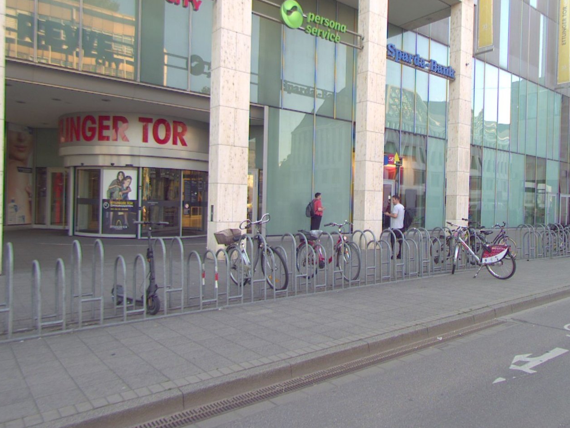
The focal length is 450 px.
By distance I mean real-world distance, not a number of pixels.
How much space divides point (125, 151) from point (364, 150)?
26.1ft

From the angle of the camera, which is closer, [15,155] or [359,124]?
[359,124]

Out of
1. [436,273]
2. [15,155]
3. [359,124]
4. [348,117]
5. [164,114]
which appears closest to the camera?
[436,273]

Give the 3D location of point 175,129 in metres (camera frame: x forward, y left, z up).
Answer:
(15.84, 3.75, 2.84)

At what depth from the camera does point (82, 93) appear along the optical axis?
13062 mm

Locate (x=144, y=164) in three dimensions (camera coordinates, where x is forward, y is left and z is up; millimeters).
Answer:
(15669, 4745, 1618)

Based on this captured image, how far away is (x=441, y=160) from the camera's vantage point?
21.5 meters

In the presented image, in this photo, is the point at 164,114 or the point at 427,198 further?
the point at 427,198

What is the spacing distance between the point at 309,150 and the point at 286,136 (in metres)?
1.12

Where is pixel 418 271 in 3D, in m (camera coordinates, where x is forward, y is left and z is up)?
(9.84, -3.00, -1.24)

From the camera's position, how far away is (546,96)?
2767cm

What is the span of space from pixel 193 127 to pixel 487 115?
1643cm

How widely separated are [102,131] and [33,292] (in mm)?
9291

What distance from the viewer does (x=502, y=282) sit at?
803 cm

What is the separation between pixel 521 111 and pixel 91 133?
2335 cm

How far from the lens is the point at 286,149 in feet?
53.0

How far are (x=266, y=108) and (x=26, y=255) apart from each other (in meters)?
8.32

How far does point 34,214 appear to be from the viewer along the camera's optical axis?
2014 centimetres

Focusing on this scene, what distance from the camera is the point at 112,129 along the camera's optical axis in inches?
604

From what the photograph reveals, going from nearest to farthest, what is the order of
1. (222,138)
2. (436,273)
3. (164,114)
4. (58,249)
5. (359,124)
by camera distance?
(436,273) < (222,138) < (58,249) < (359,124) < (164,114)

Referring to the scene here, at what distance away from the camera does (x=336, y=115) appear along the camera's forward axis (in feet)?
57.1

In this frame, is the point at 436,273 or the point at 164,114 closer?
the point at 436,273

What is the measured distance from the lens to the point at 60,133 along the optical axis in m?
16.5
